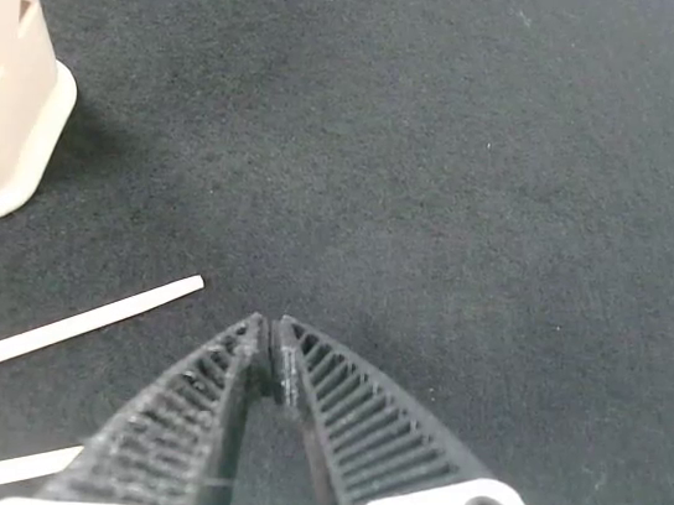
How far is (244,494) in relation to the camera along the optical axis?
6.26 inches

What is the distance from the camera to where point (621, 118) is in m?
0.255

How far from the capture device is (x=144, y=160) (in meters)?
0.202

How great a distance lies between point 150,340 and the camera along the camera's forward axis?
17.3cm

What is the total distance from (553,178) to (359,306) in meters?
0.102

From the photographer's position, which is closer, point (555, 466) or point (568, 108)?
point (555, 466)

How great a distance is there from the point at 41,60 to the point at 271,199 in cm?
9.0

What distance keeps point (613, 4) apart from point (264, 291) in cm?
23.8

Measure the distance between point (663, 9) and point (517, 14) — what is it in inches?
3.39

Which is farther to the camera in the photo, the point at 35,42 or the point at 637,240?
the point at 637,240

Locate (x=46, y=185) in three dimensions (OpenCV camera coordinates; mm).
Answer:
(-100, -23, 190)

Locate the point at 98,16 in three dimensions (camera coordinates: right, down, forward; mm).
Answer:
(-97, -96, 227)

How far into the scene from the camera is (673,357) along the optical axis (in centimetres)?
20.6

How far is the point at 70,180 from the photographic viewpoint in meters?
0.193

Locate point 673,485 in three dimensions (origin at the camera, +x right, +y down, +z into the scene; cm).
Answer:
(10.8, 7.5, 18.5)

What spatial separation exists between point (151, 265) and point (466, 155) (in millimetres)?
130

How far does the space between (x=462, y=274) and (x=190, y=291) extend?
96 mm

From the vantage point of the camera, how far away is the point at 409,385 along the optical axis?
18.3 cm

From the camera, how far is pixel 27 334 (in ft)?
0.546

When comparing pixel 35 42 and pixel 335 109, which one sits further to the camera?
pixel 335 109

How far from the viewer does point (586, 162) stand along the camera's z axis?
0.240m
